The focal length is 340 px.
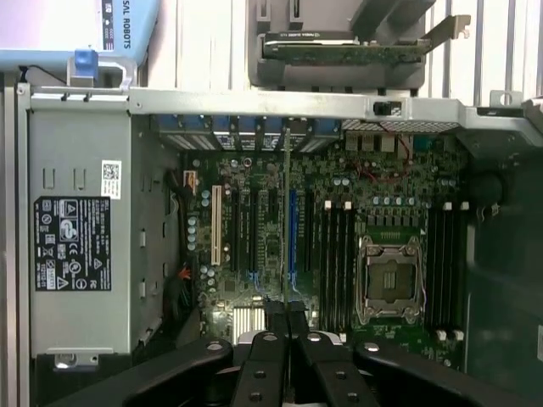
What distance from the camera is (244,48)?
38.7 centimetres

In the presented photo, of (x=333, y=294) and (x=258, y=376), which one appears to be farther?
(x=333, y=294)

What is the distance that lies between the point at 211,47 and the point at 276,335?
0.362 m

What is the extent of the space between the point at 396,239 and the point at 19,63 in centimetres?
44.8

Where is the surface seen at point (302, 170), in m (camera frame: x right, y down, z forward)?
(0.036, -0.042, 0.376)

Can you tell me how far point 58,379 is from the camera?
22.4 cm

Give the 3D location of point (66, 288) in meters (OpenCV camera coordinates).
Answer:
(-0.138, 0.055, 0.223)

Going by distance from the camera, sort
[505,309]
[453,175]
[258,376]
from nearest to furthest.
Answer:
[258,376], [505,309], [453,175]

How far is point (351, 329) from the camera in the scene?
381 millimetres

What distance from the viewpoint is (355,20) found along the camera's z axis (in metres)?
0.368

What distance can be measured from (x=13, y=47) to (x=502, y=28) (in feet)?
1.828

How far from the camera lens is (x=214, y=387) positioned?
95 millimetres

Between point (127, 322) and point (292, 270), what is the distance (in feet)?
0.618

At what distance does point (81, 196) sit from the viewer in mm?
221

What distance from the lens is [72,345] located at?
0.225m

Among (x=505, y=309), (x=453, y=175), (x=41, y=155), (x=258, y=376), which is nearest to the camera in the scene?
(x=258, y=376)

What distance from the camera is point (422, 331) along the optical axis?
388mm

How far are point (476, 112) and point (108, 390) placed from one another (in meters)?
0.279

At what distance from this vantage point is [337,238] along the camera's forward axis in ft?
1.238

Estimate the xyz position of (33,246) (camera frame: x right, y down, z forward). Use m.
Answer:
(-0.158, 0.026, 0.221)

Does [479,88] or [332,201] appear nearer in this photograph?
[332,201]

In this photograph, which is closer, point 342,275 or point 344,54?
point 344,54

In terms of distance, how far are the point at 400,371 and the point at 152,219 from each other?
0.232 meters
